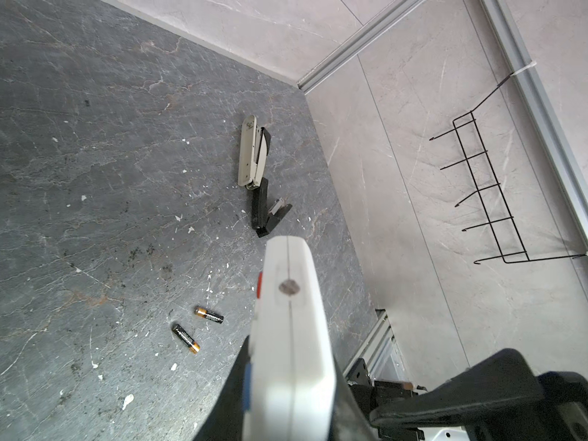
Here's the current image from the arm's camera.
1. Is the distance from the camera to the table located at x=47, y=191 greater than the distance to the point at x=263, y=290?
Yes
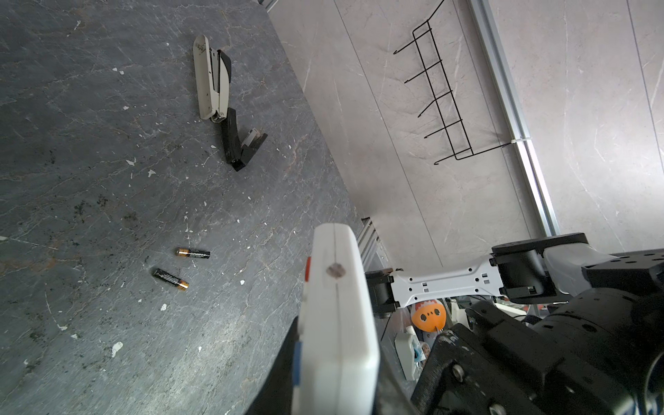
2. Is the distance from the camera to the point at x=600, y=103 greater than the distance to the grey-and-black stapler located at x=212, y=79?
Yes
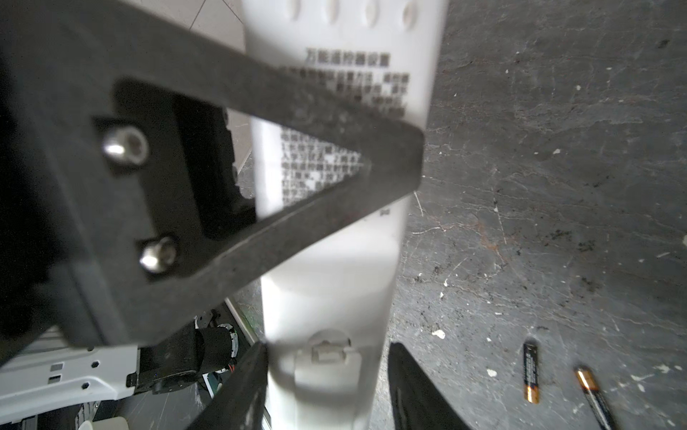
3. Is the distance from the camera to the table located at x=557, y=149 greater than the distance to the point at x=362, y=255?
Yes
